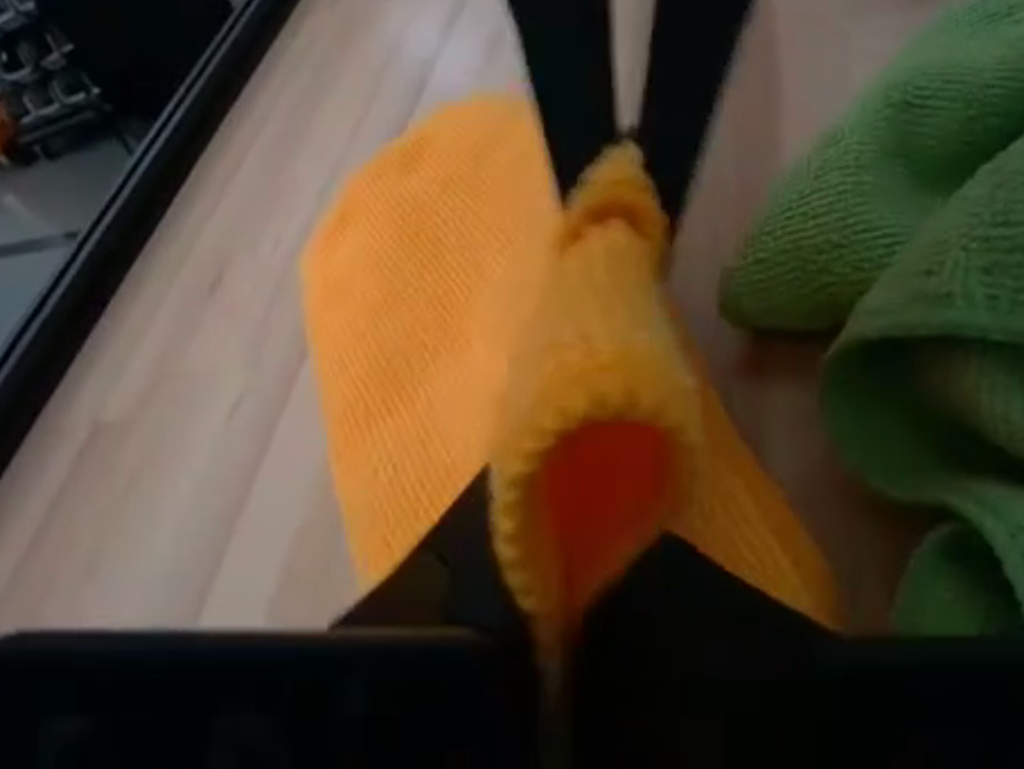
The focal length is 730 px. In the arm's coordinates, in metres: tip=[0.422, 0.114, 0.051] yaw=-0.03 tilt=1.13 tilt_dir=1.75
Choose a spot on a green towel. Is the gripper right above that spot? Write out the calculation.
Green towel: pixel (975, 231)
Going straight down, the gripper lands at: (641, 631)
Error right in the picture ≈ 0.073 m
Error up in the picture ≈ 0.034 m
Picture right, in the arm's axes = (cos(yaw), sin(yaw)) = (cos(-0.03), sin(-0.03)) = (1.000, -0.030)
Picture up, in the arm's axes = (-sin(yaw), cos(yaw)) = (0.030, 1.000)
Move = error right * picture right + error up * picture up = 0.073 * (1.000, -0.030) + 0.034 * (0.030, 1.000) = (0.074, 0.032) m
Goal = tip + move = (0.422, 0.114) + (0.074, 0.032) = (0.496, 0.146) m
Length of the move = sqrt(0.074^2 + 0.032^2) = 0.081 m
Lined up (within 0.02 m)? 0.081 >= 0.02, so no
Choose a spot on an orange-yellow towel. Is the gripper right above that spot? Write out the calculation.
Orange-yellow towel: pixel (429, 273)
Going straight down, the gripper lands at: (641, 631)
Error right in the picture ≈ -0.042 m
Error up in the picture ≈ 0.110 m
Picture right, in the arm's axes = (cos(yaw), sin(yaw)) = (cos(-0.03), sin(-0.03)) = (1.000, -0.030)
Picture up, in the arm's axes = (-sin(yaw), cos(yaw)) = (0.030, 1.000)
Move = error right * picture right + error up * picture up = -0.042 * (1.000, -0.030) + 0.110 * (0.030, 1.000) = (-0.039, 0.111) m
Goal = tip + move = (0.422, 0.114) + (-0.039, 0.111) = (0.383, 0.225) m
Length of the move = sqrt((-0.039)^2 + 0.111^2) = 0.118 m
Lined up (within 0.02 m)? 0.118 >= 0.02, so no
